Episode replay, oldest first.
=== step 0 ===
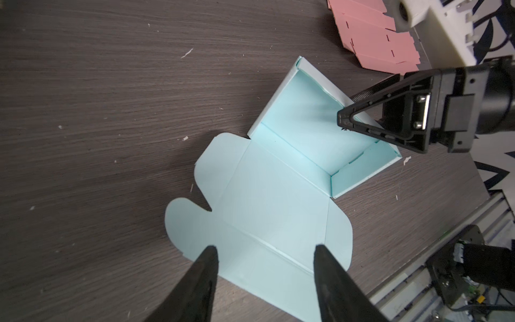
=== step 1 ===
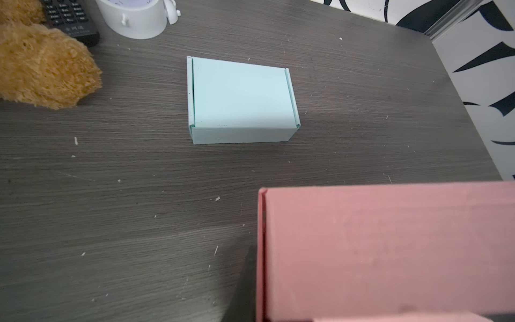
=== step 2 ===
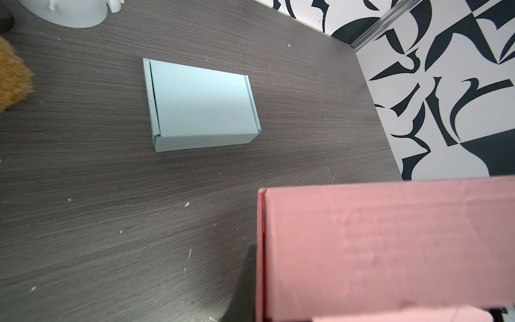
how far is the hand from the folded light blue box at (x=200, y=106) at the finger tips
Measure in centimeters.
21.3 centimeters.
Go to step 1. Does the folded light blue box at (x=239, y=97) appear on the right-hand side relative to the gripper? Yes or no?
No.
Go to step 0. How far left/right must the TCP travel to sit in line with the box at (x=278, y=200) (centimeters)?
2.1 centimeters to the right.
